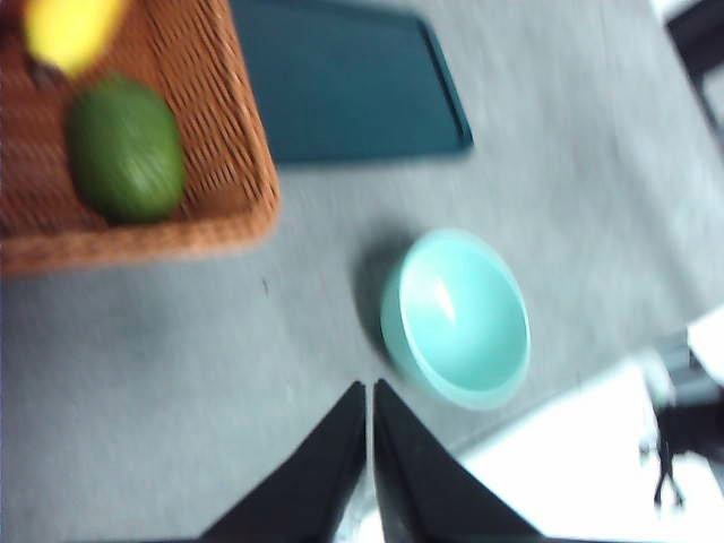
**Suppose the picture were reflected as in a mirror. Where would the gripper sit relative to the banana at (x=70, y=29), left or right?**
Left.

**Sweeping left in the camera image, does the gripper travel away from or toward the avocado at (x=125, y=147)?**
Toward.

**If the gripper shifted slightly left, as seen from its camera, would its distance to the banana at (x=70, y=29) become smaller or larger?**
Smaller.

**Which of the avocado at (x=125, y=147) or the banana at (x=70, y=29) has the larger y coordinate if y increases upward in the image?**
The banana.

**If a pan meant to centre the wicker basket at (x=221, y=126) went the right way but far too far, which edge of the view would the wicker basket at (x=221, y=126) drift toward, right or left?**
Right.

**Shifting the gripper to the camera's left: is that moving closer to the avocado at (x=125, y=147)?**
Yes.

